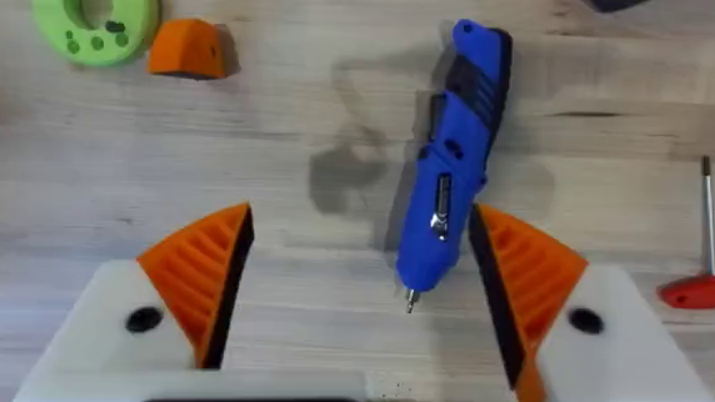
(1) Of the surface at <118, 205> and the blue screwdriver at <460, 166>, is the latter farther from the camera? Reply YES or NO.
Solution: NO.
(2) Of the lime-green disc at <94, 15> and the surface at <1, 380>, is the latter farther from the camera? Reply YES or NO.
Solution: YES.
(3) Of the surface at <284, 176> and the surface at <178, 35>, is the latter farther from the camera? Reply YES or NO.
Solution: NO.
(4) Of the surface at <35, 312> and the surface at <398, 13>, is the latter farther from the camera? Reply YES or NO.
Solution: NO.
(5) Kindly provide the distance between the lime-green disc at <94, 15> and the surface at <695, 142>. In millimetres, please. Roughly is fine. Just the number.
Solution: 481
